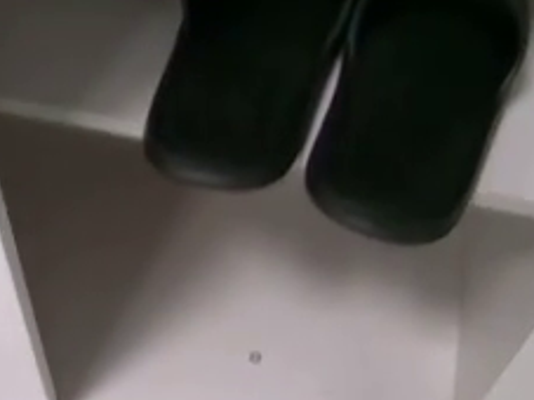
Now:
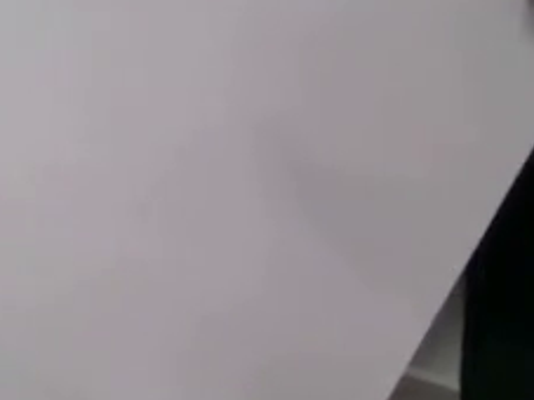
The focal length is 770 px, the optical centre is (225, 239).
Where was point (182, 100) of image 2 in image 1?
out of view
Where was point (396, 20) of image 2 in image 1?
out of view
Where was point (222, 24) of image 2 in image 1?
out of view
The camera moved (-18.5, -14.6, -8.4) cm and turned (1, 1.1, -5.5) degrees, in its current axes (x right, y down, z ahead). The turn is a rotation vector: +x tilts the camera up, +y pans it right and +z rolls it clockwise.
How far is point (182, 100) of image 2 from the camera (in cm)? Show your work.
In image 1: out of view, so can't triangulate
Depth by eye ≈ 28.3 cm
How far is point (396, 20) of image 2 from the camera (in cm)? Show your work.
In image 1: out of view, so can't triangulate
Depth by eye ≈ 23.8 cm
